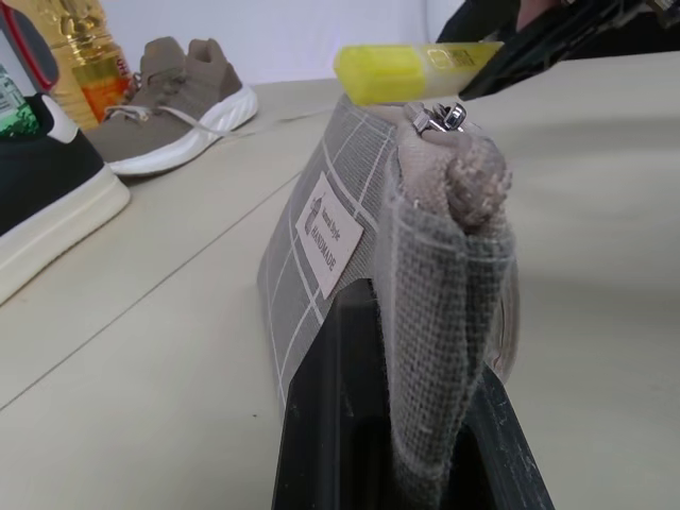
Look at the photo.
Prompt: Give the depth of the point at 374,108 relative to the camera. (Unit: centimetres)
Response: Estimated at 14 cm.

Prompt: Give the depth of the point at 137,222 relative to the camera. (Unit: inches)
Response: Around 14 in.

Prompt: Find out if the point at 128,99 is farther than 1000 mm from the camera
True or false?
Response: False.

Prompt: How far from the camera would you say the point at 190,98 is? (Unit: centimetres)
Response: The point at 190,98 sits about 47 cm away.

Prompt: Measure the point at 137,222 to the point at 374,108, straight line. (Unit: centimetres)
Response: It's about 29 cm.

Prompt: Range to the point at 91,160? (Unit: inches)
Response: Close to 14 in.

